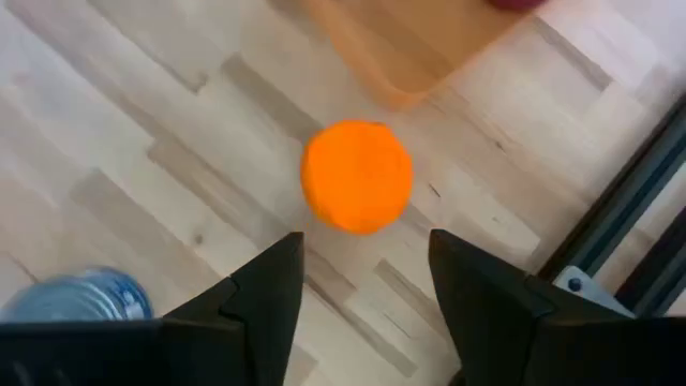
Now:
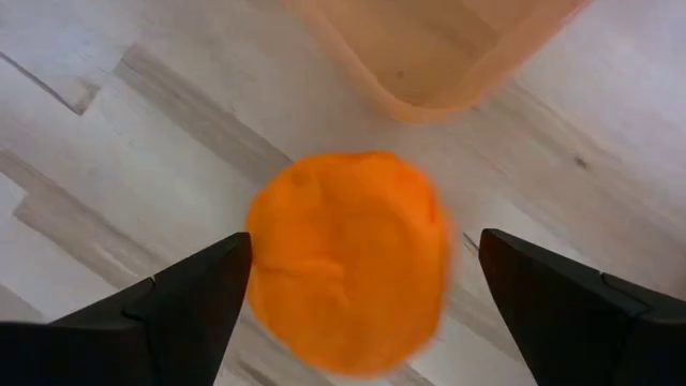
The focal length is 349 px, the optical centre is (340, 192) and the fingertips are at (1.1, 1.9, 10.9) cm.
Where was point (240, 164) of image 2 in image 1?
[293, 130]
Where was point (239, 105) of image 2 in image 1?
[294, 94]
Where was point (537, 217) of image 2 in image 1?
[472, 176]
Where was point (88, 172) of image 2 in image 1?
[197, 130]
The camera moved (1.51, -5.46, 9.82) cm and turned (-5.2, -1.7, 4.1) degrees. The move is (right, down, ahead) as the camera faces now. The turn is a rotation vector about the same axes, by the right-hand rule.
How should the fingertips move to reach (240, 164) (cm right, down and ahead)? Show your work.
In image 1: (293, 130)
Lens distortion: small
Without the rotation = (293, 130) rotated by (5.2, 1.7, -4.1) degrees = (297, 100)
Parallax in y = 100 − 164 = -64 px
Pixels from centre = 100 − 192 = -92 px
Depth = (focal length × move down − pixels from centre × move ahead) ÷ parallax = (349 × (-5.46) − (-92) × 9.82) ÷ (-64) = (-1905.54 − (-903.44)) ÷ (-64) = -1002.1 ÷ (-64) = 15.7 cm
Right of the camera = (x − centre x) × depth ÷ focal length = (240 − 340) × 15.7 ÷ 349 = -4.5 cm
Down from the camera = (y − centre y) × depth ÷ focal length = (164 − 192) × 15.7 ÷ 349 = -1.3 cm
From the fingertips = (right, down, depth) − fingertips = (-4.5, -1.3, 15.7) − (1.1, 1.9, 10.9) = (-5.6, -3.2, 4.8) cm
Is that point where the fingertips would close? no
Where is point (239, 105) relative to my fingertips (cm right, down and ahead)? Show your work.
In image 1: (294, 94)
Lens distortion: small
Without the rotation = (294, 94) rotated by (5.2, 1.7, -4.1) degrees = (295, 63)
Parallax in x = 295 − 239 = 56 px
Pixels from centre = 295 − 340 = -45 px
Depth = (focal length × move right − pixels from centre × move ahead) ÷ parallax = (349 × 1.51 − (-45) × 9.82) ÷ 56 = (526.99 − (-441.9)) ÷ 56 = 968.89 ÷ 56 = 17.3 cm
Right of the camera = (x − centre x) × depth ÷ focal length = (239 − 340) × 17.3 ÷ 349 = -5.0 cm
Down from the camera = (y − centre y) × depth ÷ focal length = (105 − 192) × 17.3 ÷ 349 = -4.3 cm
From the fingertips = (right, down, depth) − fingertips = (-5.0, -4.3, 17.3) − (1.1, 1.9, 10.9) = (-6.1, -6.2, 6.4) cm
Is that point where the fingertips would close? no
